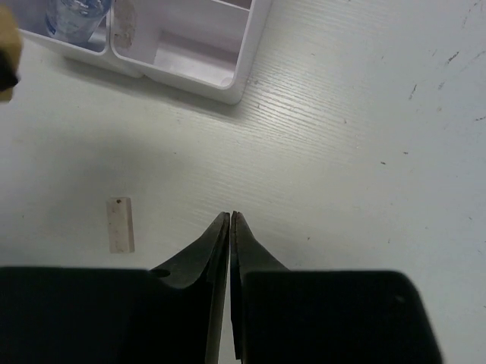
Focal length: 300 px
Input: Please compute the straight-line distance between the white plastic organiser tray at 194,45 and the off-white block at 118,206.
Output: 16.9 cm
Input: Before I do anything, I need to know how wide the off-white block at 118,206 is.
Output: 2.4 cm
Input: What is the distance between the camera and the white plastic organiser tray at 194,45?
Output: 27.6 cm
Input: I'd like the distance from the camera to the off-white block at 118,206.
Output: 28.7 cm
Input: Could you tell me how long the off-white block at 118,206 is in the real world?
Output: 5.4 cm
